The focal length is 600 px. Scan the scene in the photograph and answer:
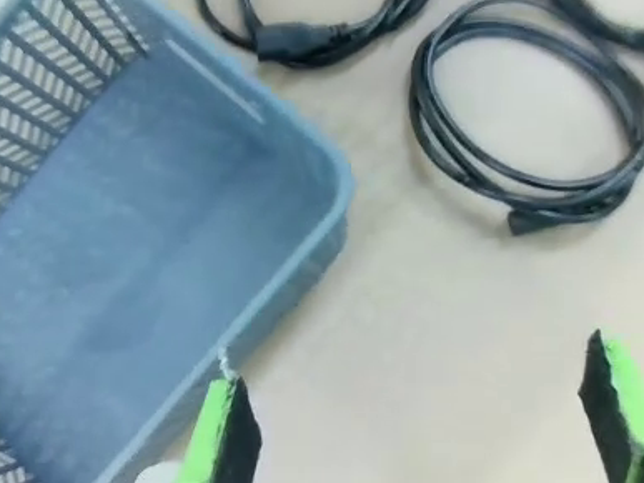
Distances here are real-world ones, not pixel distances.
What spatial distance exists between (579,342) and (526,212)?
0.090 metres

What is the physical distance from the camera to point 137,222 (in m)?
0.390

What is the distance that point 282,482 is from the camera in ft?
1.182

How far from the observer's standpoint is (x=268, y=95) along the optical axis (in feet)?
0.842

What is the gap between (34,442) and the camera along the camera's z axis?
381 millimetres

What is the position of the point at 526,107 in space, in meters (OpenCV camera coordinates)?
(0.133, -0.087, 0.370)

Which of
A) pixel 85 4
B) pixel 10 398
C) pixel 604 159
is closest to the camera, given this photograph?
pixel 85 4

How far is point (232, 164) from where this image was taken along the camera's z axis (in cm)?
38.6

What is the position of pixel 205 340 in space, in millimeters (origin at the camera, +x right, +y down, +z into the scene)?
(-74, 63, 374)

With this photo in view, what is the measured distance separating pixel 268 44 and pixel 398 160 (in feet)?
0.358

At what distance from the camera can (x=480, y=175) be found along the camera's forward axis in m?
0.346

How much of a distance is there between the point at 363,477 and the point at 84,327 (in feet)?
0.685

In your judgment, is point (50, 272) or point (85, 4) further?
point (50, 272)

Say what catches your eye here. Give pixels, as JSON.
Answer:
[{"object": "cables", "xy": [541, 110]}]

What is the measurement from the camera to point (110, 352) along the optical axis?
382 millimetres

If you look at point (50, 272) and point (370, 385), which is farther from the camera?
point (50, 272)

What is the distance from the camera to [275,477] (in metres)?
0.361

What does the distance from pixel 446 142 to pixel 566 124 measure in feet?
0.282
